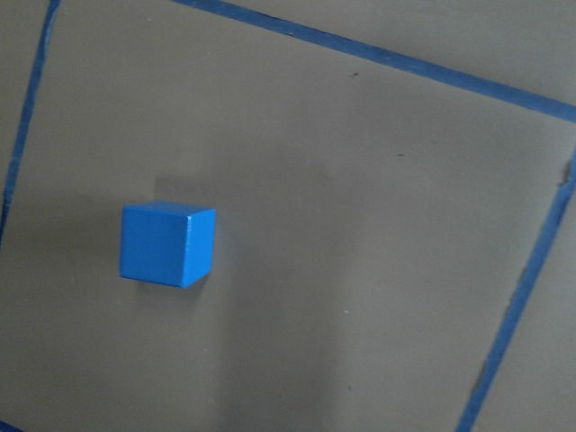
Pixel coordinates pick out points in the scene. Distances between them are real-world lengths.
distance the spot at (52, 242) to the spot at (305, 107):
23.7 centimetres
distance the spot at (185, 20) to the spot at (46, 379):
32.2 centimetres
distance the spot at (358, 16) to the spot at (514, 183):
15.7 centimetres
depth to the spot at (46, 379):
36.0 centimetres
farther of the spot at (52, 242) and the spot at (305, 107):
the spot at (52, 242)
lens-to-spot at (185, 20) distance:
31.1 centimetres
